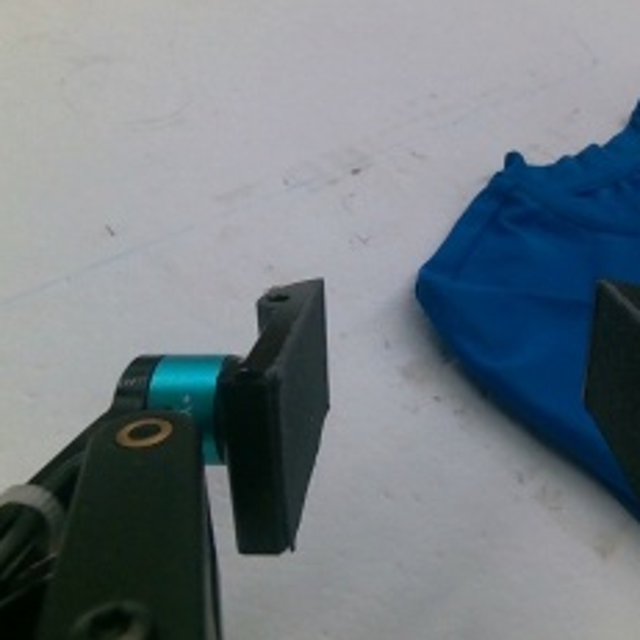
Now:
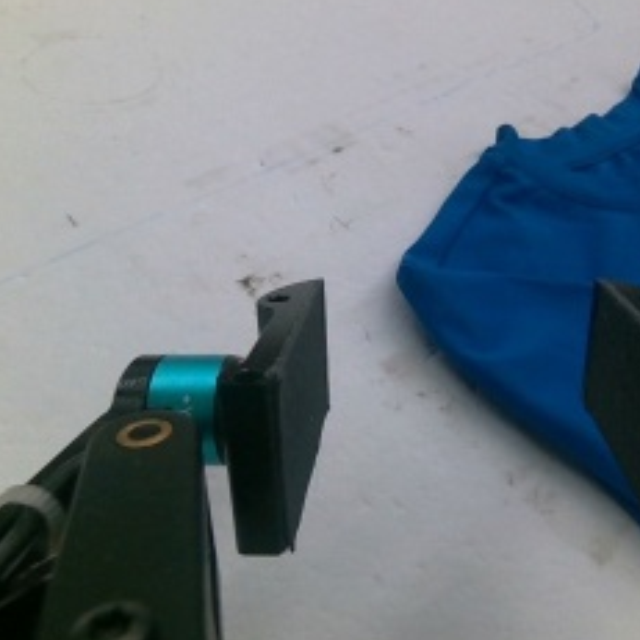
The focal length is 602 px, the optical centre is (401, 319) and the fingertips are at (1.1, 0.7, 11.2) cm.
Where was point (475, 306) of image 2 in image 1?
[487, 317]
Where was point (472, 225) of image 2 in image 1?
[482, 244]
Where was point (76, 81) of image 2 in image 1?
[111, 102]
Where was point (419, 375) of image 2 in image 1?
[435, 381]
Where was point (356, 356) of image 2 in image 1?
[375, 362]
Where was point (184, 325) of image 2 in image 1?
[216, 329]
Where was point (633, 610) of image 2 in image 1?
[635, 600]
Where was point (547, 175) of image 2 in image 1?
[552, 200]
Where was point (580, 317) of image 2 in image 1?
[583, 325]
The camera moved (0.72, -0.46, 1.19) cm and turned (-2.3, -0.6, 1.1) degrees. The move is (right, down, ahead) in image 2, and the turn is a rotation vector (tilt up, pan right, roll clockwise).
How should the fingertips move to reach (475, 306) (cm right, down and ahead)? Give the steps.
Same point in image 1: (487, 317)
Lens distortion: small, but the shift is too small to rely on once the turn is undone
Depth by eye ≈ 17.6 cm
Right of the camera = (x - centre x) × depth / focal length = (475 - 401) × 17.6 / 602 = 2.2 cm
Down from the camera = (y - centre y) × depth / focal length = (306 - 319) × 17.6 / 602 = -0.4 cm
From the fingertips = (right, down, depth) - fingertips = (2.2, -0.4, 17.6) - (1.1, 0.7, 11.2) = (1.1, -1.1, 6.4) cm
Between the fingers? no
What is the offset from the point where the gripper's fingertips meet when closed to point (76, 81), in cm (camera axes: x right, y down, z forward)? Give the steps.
Same point in image 1: (111, 102)
Lens distortion: small
Without the rotation = (111, 102) rotated by (2.3, 0.6, -1.1) degrees = (110, 81)
Disparity in x = 110 - 76 = 34 px
Pixels from centre = 110 - 401 = -291 px
Depth = (focal length × move right - pixels from centre × move ahead) / disparity = (602 × 0.72 - (-291) × 1.19) / 34 = (433.44 - (-346.29)) / 34 = 779.73 / 34 = 22.9 cm
Right of the camera = (x - centre x) × depth / focal length = (76 - 401) × 22.9 / 602 = -12.4 cm
Down from the camera = (y - centre y) × depth / focal length = (81 - 319) × 22.9 / 602 = -9.1 cm
From the fingertips = (right, down, depth) - fingertips = (-12.4, -9.1, 22.9) - (1.1, 0.7, 11.2) = (-13.5, -9.8, 11.7) cm
Between the fingers? no
